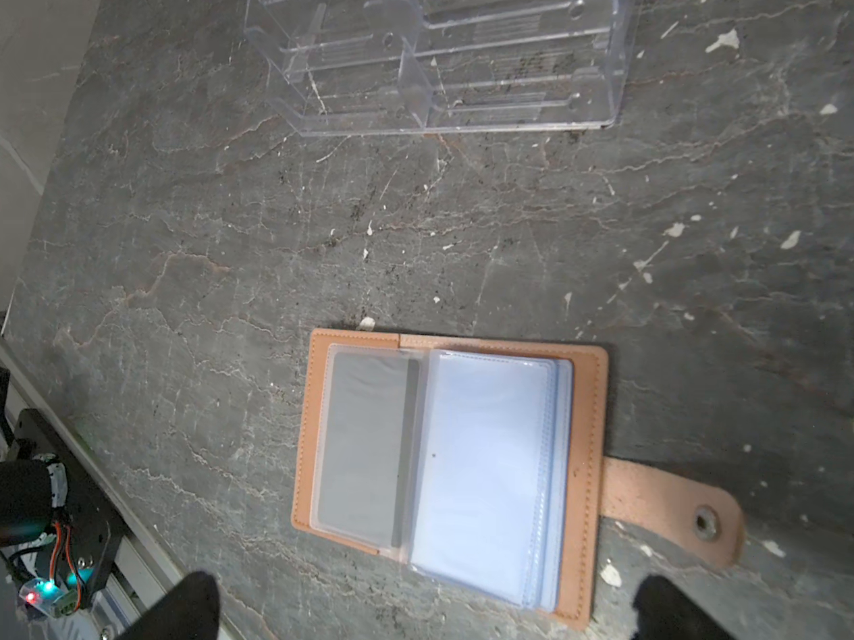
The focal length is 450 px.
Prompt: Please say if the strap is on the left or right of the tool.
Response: Easy: right.

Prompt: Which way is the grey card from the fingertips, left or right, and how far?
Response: Just about 29 mm to the left.

